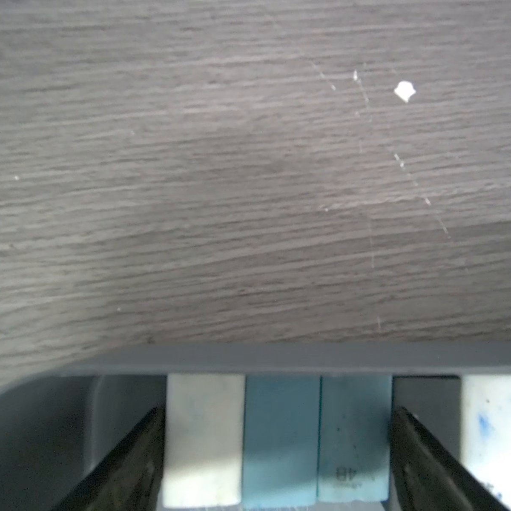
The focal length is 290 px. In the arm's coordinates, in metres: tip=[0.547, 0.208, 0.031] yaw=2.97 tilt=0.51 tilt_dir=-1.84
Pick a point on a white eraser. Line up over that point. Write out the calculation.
White eraser: pixel (203, 437)
Spot straight below the gripper: (287, 420)
Gap right in the picture ≈ -0.025 m
Gap up in the picture ≈ 0.002 m
Picture right, in the arm's axes = (cos(yaw), sin(yaw)) = (cos(2.97), sin(2.97)) = (-0.985, 0.171)
Picture up, in the arm's axes = (-sin(yaw), cos(yaw)) = (-0.171, -0.985)
Move = gap right × picture right + gap up × picture up = -0.025 × (-0.985, 0.171) + 0.002 × (-0.171, -0.985) = (0.024, -0.006) m
Goal = tip + move = (0.547, 0.208) + (0.024, -0.006) = (0.571, 0.202) m
Length of the move = √(0.024² + (-0.006)²) = 0.025 m
Lined up already (within 0.02 m)? 0.025 ≥ 0.02, so no
